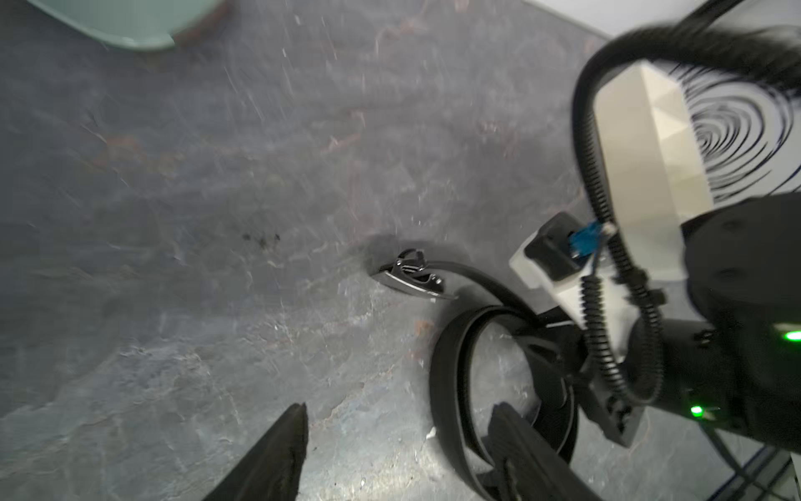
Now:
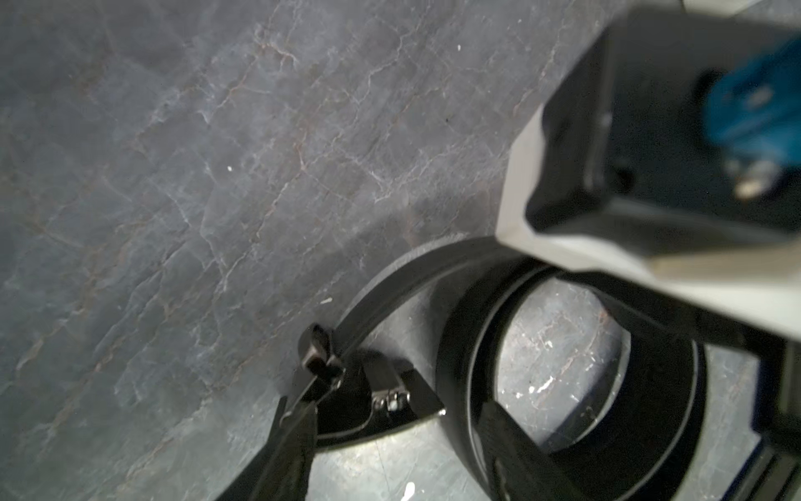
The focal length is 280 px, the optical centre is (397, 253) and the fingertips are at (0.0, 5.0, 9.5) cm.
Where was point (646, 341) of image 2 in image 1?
[550, 405]
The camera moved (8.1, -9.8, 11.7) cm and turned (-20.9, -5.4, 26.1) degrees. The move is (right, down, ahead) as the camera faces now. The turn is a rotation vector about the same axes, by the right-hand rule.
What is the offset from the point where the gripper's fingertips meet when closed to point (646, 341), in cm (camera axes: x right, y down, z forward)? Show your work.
Same point in image 1: (550, 405)
Lens distortion: small
Corrected for the turn = (550, 405) rotated by (20.9, 5.4, -26.1) degrees = (601, 215)
Shift in y = 215 - 341 = -126 px
Pixels from centre = 215 - 253 = -38 px
Depth = (focal length · move down - pixels from centre · move ahead) / shift = (280 · (-9.8) - (-38) · 11.7) / (-126) = (-2744 - (-444.6)) / (-126) = -2299.4 / (-126) = 18.2 cm
Right of the camera ≈ 16.2 cm
Down from the camera ≈ 5.4 cm
From the fingertips = (right, down, depth) - fingertips = (16.2, 5.4, 18.2) - (0.0, 5.0, 9.5) = (16.2, 0.4, 8.7) cm
Between the fingers? no
